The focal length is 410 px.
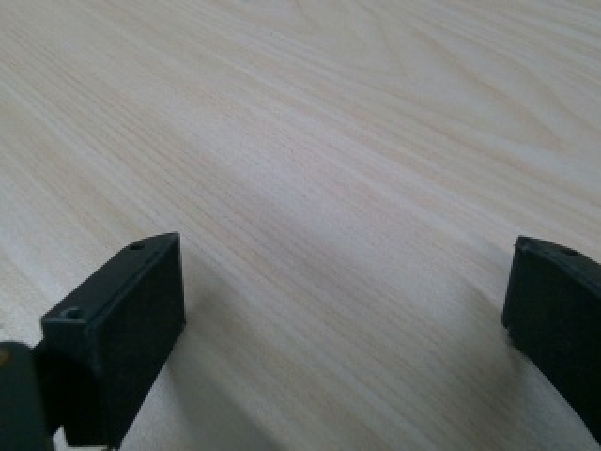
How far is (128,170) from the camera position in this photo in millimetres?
123

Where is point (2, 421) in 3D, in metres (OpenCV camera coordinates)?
(-0.031, 0.021, 0.043)

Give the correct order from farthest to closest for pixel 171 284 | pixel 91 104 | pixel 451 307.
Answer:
pixel 91 104
pixel 451 307
pixel 171 284

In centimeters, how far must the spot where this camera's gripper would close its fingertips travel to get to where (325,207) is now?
1.2

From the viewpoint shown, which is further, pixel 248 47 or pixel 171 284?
pixel 248 47

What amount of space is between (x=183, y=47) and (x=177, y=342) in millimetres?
109

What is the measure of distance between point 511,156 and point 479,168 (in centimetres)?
1.2

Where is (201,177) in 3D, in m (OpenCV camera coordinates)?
(-0.029, -0.014, 0.122)

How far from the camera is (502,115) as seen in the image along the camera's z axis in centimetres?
13.3

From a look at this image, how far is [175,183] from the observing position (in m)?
0.121

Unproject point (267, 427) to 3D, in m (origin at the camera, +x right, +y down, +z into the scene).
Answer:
(-0.007, 0.044, 0.089)

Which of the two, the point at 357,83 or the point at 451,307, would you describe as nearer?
the point at 451,307

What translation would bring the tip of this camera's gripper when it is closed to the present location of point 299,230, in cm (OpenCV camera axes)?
(-1.0, -0.5, 0.0)

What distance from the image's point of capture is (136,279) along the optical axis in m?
0.066

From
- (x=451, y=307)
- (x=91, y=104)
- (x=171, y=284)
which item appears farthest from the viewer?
(x=91, y=104)

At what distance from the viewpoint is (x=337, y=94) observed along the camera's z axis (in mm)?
138

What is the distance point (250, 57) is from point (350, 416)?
4.79 inches

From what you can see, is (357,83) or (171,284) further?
(357,83)

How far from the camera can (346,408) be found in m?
0.091

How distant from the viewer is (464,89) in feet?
0.457

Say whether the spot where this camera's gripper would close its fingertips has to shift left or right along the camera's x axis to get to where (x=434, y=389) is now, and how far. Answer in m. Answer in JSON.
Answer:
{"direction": "right", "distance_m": 0.021}

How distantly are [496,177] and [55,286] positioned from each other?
12.6 centimetres

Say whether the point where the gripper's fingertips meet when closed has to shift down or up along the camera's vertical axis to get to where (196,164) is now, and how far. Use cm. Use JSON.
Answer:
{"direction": "up", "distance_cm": 2.5}

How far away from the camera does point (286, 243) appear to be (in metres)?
0.111

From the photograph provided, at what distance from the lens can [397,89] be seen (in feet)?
0.457

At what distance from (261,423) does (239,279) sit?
0.035 m

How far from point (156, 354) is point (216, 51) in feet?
0.380
